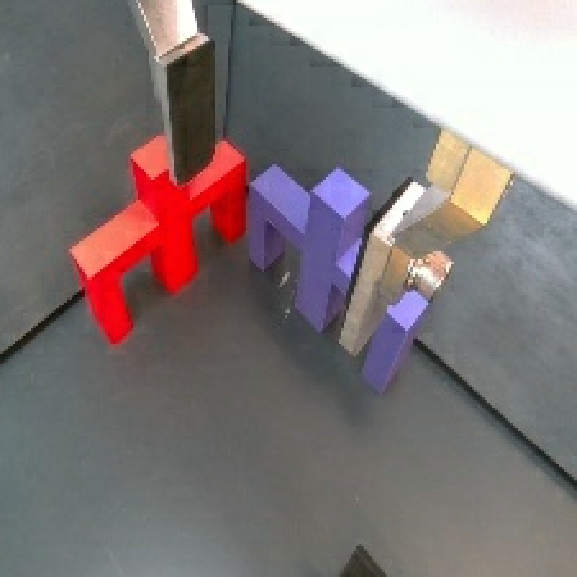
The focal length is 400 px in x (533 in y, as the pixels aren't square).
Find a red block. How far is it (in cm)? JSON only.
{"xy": [160, 224], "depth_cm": 32.0}
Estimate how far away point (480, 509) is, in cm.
28.6
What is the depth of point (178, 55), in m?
0.141
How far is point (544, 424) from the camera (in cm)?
29.7
